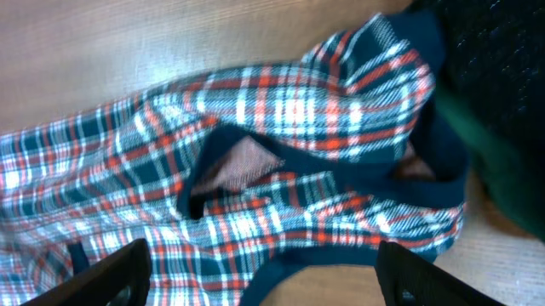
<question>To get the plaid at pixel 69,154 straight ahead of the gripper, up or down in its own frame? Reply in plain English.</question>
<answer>In the gripper's frame, the vertical direction toward the plaid at pixel 69,154 is down.</answer>
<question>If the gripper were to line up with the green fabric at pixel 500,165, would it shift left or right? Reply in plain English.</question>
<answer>The green fabric at pixel 500,165 is positioned to the gripper's right.</answer>
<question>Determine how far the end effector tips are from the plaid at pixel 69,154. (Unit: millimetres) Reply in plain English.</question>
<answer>Right now, the plaid at pixel 69,154 is 288mm from the gripper tips.</answer>
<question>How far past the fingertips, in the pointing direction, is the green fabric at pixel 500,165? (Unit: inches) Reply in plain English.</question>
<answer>Only counting the approach direction, the green fabric at pixel 500,165 is forward of the fingertip plane by 3.1in.</answer>
